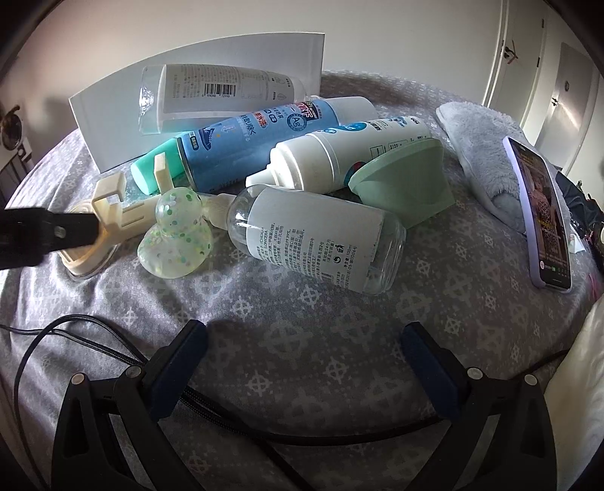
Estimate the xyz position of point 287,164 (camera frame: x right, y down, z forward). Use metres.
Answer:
(-0.008, -0.057, 0.139)

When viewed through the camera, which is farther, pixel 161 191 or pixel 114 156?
pixel 114 156

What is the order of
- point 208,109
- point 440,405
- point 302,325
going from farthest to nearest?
point 208,109 → point 302,325 → point 440,405

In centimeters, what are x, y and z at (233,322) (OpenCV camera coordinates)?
(-3.5, 3.5, 11.9)

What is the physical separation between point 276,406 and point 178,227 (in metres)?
0.108

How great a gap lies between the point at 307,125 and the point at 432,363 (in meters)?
0.186

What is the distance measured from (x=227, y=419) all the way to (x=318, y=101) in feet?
0.789

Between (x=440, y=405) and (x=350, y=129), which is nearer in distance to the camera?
(x=440, y=405)

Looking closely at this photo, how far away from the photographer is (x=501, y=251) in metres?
0.146

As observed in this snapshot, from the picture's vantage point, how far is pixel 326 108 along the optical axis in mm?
179

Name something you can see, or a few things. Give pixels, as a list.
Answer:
- speckled clear duck (177, 238)
- folded towel (479, 151)
- phone (540, 212)
- pale green funnel-shaped cup (404, 181)
- clear labelled bottle (313, 242)
- black cable (113, 355)

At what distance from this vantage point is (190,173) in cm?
15.5

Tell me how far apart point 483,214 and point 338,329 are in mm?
181

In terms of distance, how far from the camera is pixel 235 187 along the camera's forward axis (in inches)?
7.23

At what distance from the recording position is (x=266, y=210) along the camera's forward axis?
11.8 cm

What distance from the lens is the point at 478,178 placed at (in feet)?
0.598

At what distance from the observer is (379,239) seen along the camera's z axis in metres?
0.103

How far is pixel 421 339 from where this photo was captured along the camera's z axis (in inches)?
3.53
